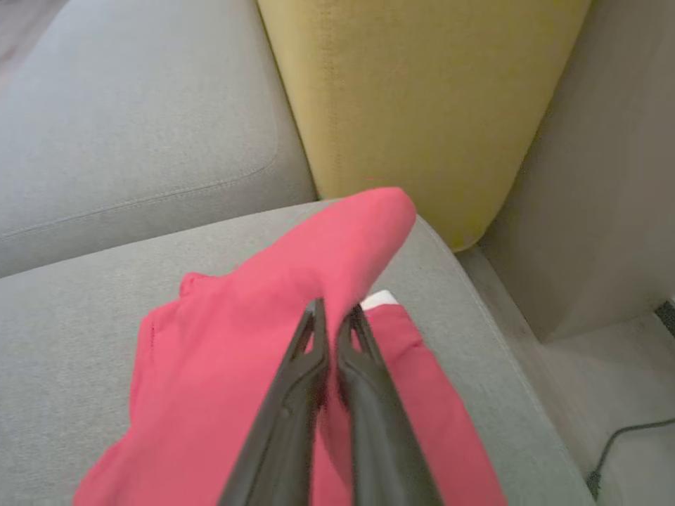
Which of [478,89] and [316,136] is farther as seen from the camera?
[316,136]

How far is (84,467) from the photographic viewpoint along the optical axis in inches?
8.29

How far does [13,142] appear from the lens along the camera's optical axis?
511 mm

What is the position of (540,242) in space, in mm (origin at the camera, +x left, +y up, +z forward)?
(-334, 17, 578)

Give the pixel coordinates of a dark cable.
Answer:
(649, 426)

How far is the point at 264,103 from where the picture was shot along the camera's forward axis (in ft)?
1.828

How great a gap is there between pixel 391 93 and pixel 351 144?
0.240ft

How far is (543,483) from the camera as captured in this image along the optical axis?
189 mm

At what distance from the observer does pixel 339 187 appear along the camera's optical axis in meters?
0.480

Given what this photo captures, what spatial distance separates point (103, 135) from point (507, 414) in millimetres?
596

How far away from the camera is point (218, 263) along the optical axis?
0.329 m

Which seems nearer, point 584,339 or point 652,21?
point 652,21

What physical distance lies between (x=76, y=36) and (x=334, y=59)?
731mm

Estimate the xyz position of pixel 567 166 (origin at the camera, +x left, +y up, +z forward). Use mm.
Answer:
(-307, 115, 475)

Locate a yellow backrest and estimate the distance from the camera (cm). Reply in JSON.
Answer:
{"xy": [406, 85], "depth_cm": 36.9}

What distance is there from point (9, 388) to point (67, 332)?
0.057m

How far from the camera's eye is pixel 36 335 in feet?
0.925

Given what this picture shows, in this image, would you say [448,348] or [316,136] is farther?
[316,136]

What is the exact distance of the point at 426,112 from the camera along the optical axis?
15.60 inches
